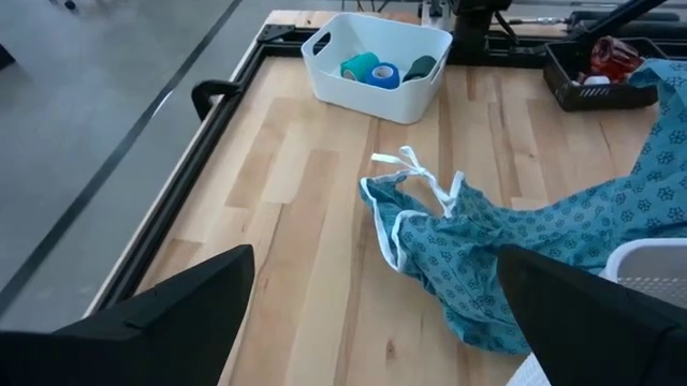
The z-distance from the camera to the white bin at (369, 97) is 49 cm.
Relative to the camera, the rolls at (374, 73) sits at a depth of 50 cm.
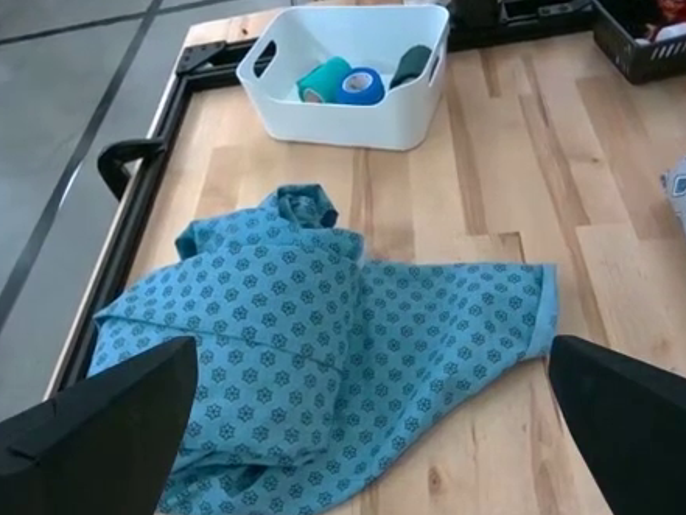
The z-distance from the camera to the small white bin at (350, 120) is 49 cm.
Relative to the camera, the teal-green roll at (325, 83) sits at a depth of 52 cm.
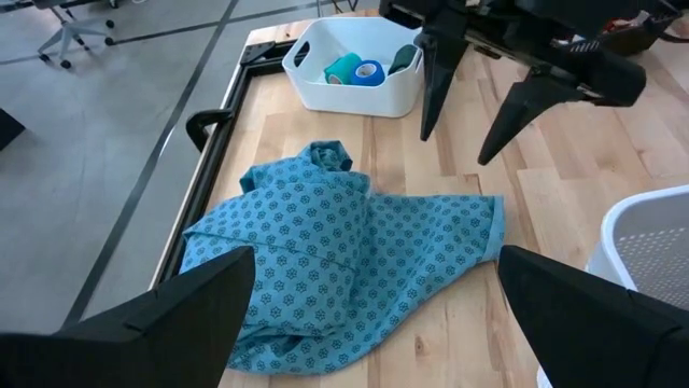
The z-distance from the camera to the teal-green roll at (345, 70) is 52 cm.
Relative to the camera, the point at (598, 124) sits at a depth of 42 cm.
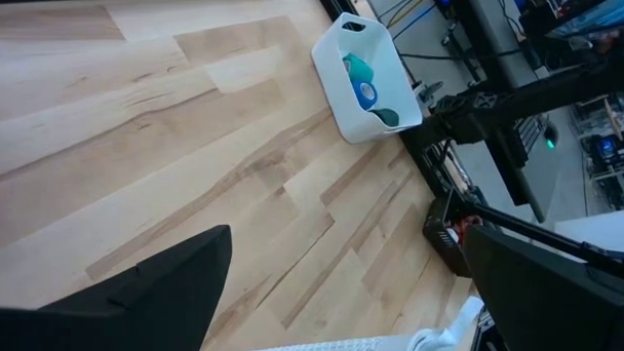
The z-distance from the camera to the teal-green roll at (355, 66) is 54 cm.
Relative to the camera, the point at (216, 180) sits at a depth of 36 cm.
